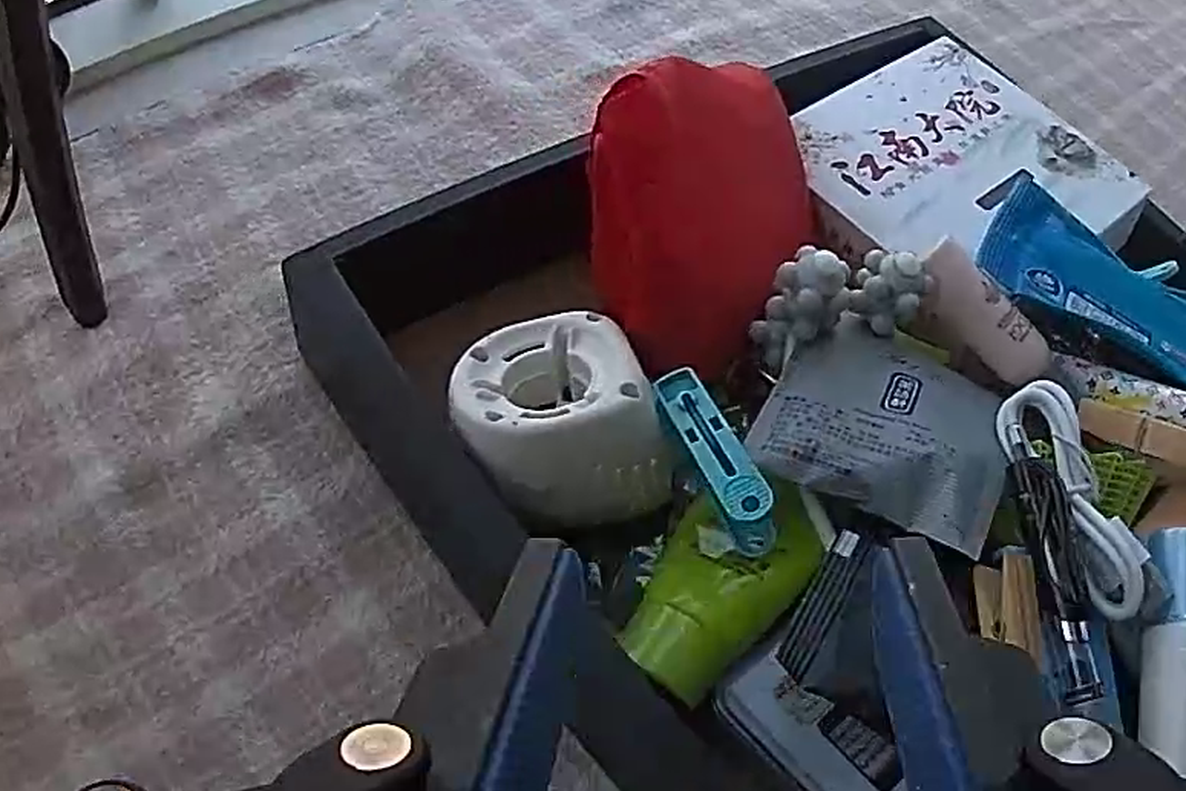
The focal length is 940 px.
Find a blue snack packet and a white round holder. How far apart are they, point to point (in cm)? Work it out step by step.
Blue snack packet: pixel (1041, 255), depth ≈ 31.6 cm
White round holder: pixel (556, 463), depth ≈ 23.9 cm
Offset across the image ≈ 16.4 cm
Depth offset = 31.6 - 23.9 = 7.7 cm
Straight-line distance = √(offset across the image² + depth offset²) = √(16.4² + 7.7²) = 18.1 cm
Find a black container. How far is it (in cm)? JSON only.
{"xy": [351, 310], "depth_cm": 25.1}
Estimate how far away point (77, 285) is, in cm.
26.1
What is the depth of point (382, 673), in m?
0.236
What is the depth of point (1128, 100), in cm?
54.8
